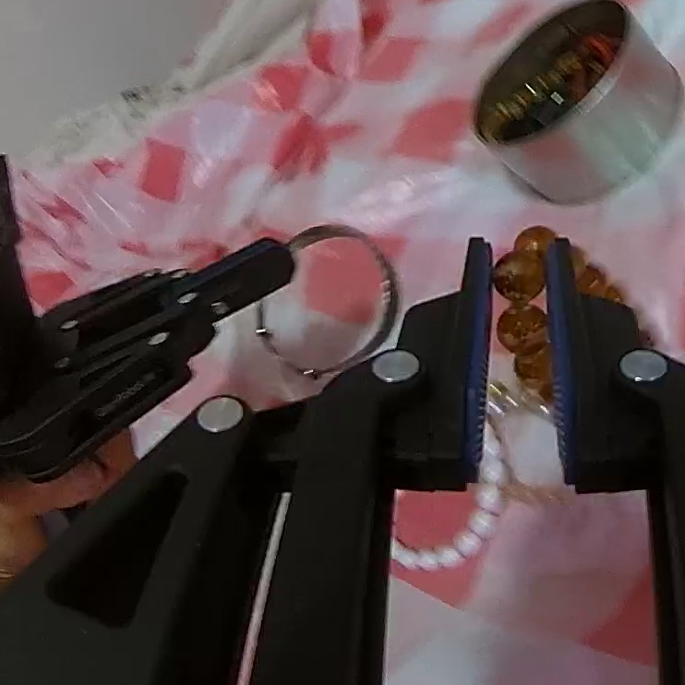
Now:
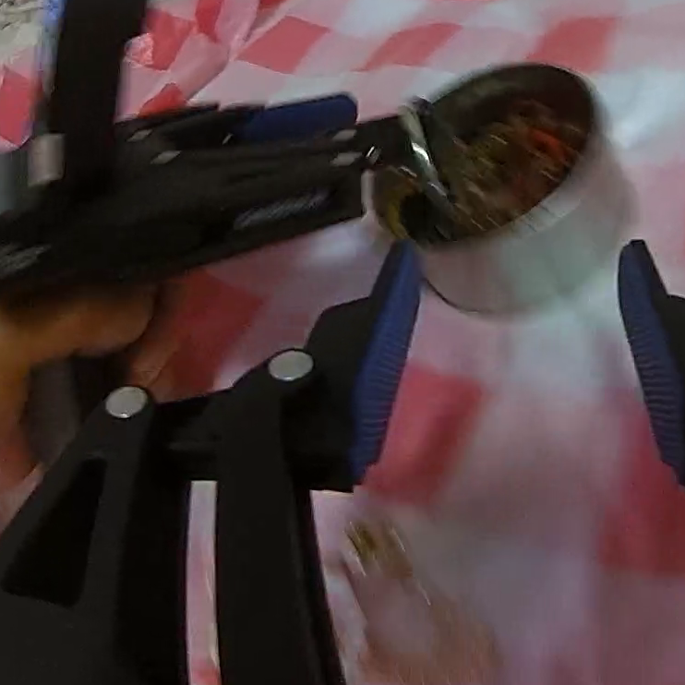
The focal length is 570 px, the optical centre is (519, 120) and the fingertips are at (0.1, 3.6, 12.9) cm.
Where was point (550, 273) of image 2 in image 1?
[622, 153]
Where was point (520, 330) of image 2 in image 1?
[609, 203]
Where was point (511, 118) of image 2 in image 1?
[576, 47]
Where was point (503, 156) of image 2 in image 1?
[572, 73]
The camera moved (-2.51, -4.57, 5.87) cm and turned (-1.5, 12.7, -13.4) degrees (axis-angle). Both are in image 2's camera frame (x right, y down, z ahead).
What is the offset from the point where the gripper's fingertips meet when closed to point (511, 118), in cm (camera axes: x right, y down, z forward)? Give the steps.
Match in image 1: (576, 47)
Lens distortion: small
Without the rotation = (576, 47) rotated by (1.5, -12.7, 13.4) degrees = (467, 32)
Parallax in y = 32 - 118 = -86 px
Pixels from centre = 32 - 120 = -88 px
Depth = (focal length * move down - pixels from centre * move ahead) / parallax = (570 * (-4.57) - (-88) * 5.87) / (-86) = (-2604.9 - (-516.56)) / (-86) = -2088.34 / (-86) = 24.3 cm
Right of the camera = (x - centre x) * depth / focal length = (511 - 519) * 24.3 / 570 = -0.3 cm
Down from the camera = (y - centre y) * depth / focal length = (118 - 120) * 24.3 / 570 = -0.1 cm
From the fingertips = (right, down, depth) - fingertips = (-0.3, -0.1, 24.3) - (0.1, 3.6, 12.9) = (-0.4, -3.7, 11.4) cm
Is that point where the fingertips would close? no
